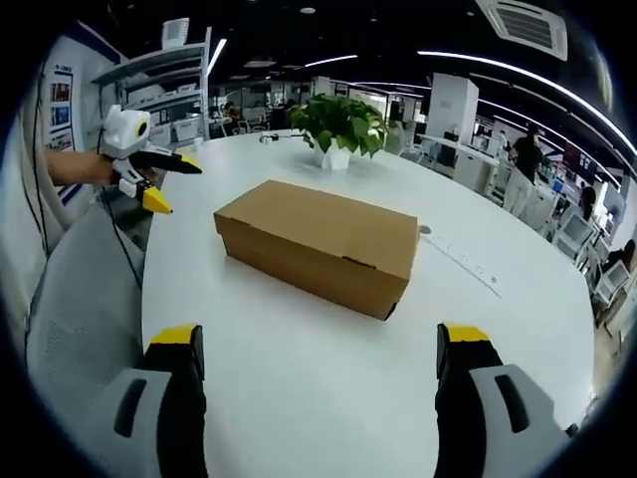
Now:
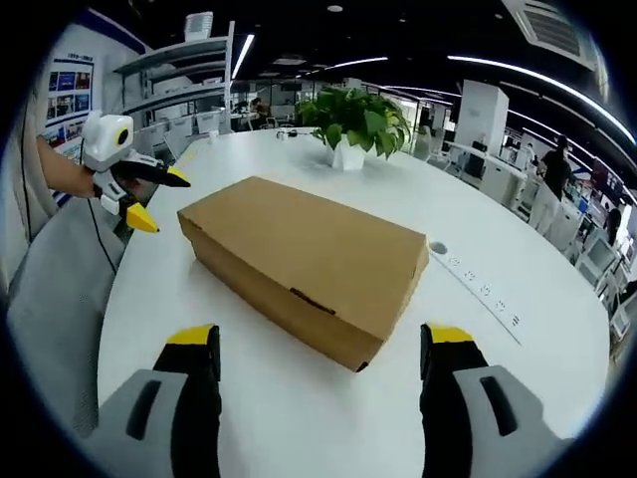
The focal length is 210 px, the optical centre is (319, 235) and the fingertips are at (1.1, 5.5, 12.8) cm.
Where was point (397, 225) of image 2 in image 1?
[394, 211]
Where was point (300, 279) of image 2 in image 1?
[343, 249]
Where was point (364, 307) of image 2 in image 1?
[390, 262]
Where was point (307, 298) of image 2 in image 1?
[354, 260]
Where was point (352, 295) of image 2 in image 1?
[380, 255]
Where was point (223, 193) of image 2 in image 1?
[249, 195]
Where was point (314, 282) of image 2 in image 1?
[354, 250]
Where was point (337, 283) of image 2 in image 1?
[369, 250]
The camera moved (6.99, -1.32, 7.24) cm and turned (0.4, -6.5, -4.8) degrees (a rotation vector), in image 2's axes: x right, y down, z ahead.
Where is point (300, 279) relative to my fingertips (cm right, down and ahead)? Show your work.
Same point in image 1: (343, 249)
Lens distortion: small
Without the rotation = (343, 249) rotated by (-0.4, 6.5, 4.8) degrees = (366, 254)
Disparity in x = 366 − 300 = 66 px
Pixels from centre = 366 − 319 = 47 px
Depth = (focal length × move right − pixels from centre × move ahead) / disparity = (210 × 6.99 − 47 × 7.24) / 66 = (1467.9 − 340.28) / 66 = 1127.62 / 66 = 17.1 cm
Right of the camera = (x − centre x) × depth / focal length = (300 − 319) × 17.1 / 210 = -1.5 cm
Down from the camera = (y − centre y) × depth / focal length = (279 − 235) × 17.1 / 210 = 3.6 cm
From the fingertips = (right, down, depth) − fingertips = (-1.5, 3.6, 17.1) − (1.1, 5.5, 12.8) = (-2.6, -1.9, 4.3) cm
Would the fingertips close on that exact spot? no
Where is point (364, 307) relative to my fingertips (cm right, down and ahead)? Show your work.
Same point in image 1: (390, 262)
Lens distortion: small
Without the rotation = (390, 262) rotated by (-0.4, 6.5, 4.8) degrees = (415, 272)
Disparity in x = 415 − 364 = 51 px
Pixels from centre = 415 − 319 = 96 px
Depth = (focal length × move right − pixels from centre × move ahead) / disparity = (210 × 6.99 − 96 × 7.24) / 51 = (1467.9 − 695.04) / 51 = 772.86 / 51 = 15.2 cm
Right of the camera ≈ 3.5 cm
Down from the camera ≈ 5.5 cm
From the fingertips = (right, down, depth) − fingertips = (3.5, 5.5, 15.2) − (1.1, 5.5, 12.8) = (2.4, 0.0, 2.4) cm
Would the fingertips close on that exact spot? no
